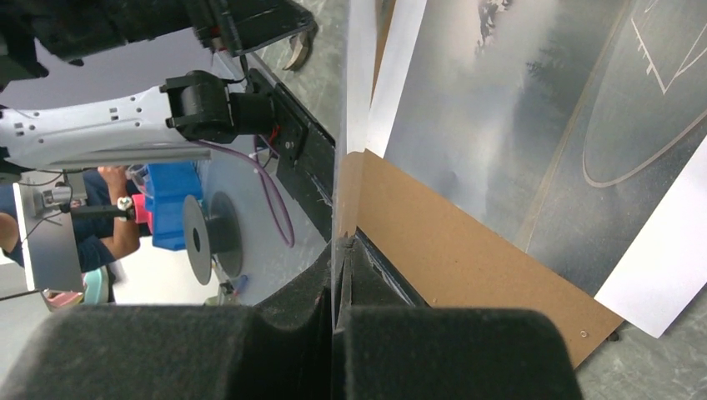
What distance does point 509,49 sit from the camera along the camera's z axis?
264 millimetres

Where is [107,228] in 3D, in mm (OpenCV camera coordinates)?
(-1030, 123, 1459)

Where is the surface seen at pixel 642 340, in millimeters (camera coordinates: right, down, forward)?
(176, 89, 223)

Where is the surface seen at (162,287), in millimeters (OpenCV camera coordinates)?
(-1393, 627, 2540)

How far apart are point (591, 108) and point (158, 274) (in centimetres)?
289.0

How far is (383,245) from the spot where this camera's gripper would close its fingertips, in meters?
0.26

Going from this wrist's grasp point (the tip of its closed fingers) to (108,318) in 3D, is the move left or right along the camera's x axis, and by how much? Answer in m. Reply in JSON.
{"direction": "left", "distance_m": 0.017}

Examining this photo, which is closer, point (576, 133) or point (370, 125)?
point (576, 133)

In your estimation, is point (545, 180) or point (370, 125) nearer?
point (545, 180)

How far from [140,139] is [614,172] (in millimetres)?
513

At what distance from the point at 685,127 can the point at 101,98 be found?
833mm

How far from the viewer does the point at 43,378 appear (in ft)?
0.10

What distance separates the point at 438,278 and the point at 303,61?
33.8cm

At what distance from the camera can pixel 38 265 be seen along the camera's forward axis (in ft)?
2.64

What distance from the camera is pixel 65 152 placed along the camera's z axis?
0.46 meters

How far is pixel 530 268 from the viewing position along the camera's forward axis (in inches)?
10.66

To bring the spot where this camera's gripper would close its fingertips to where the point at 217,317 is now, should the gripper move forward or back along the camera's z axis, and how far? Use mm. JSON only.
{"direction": "back", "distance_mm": 116}

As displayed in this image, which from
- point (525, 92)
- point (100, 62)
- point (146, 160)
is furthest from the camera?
point (146, 160)

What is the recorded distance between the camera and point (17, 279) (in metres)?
2.58

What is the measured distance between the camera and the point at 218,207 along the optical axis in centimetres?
85.6

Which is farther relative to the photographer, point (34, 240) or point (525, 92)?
point (34, 240)

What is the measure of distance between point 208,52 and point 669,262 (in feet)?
2.64

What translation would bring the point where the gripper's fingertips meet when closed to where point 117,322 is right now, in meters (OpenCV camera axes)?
(-0.016, -0.007, -0.117)

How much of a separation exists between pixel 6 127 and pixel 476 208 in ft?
1.76

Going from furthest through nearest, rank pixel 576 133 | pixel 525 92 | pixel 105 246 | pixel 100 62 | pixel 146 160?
pixel 105 246 → pixel 146 160 → pixel 100 62 → pixel 525 92 → pixel 576 133

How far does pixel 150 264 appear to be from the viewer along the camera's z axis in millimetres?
2593

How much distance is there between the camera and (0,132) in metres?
0.42
